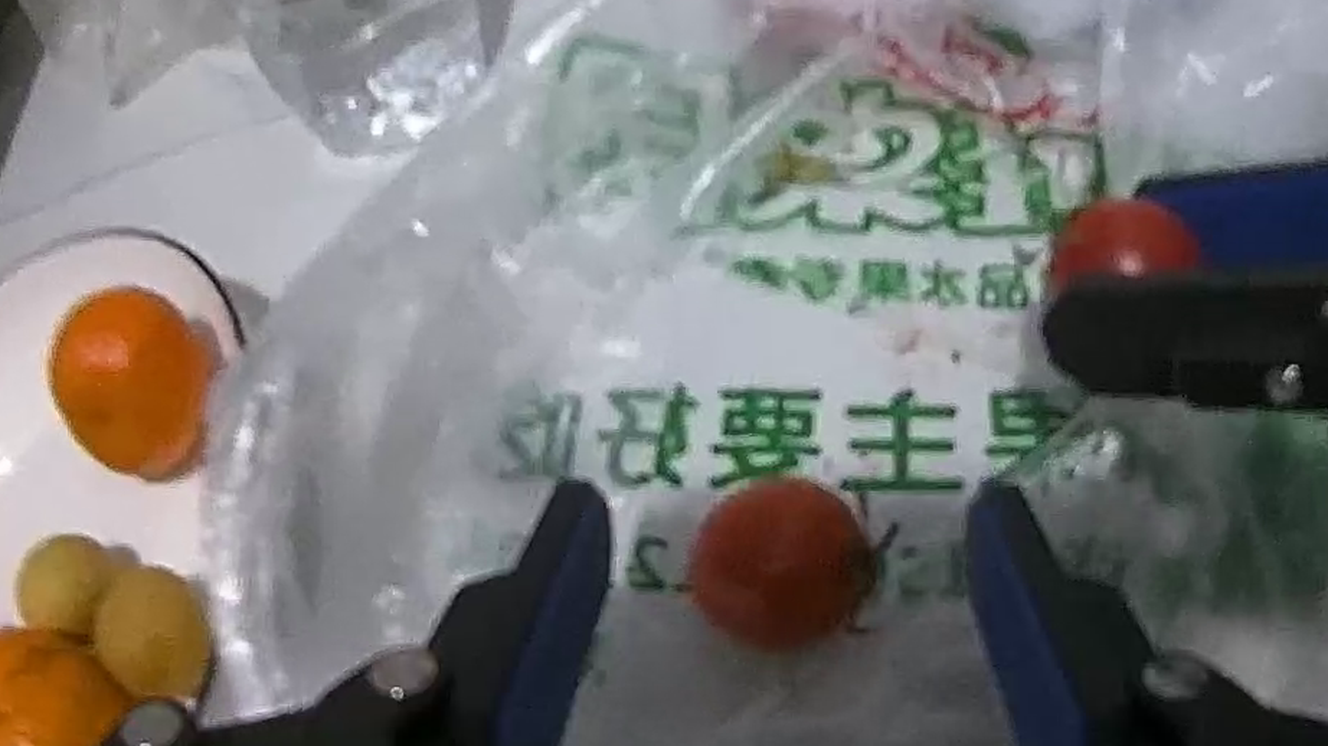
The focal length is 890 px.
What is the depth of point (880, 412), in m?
0.166
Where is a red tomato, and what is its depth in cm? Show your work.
Position in the image: (782, 562)
Edges: (733, 636), (830, 489)
Size in pixels = √((830 − 733)² + (636 − 489)²) = 176 px
Physical size ≈ 2.7 cm
Distance from the camera = focal length × physical size ÷ size in pixels = 890 × 2.7 ÷ 176 = 13.7 cm
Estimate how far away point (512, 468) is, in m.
0.163
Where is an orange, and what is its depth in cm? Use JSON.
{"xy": [134, 366], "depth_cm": 14.2}
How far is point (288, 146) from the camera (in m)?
0.242
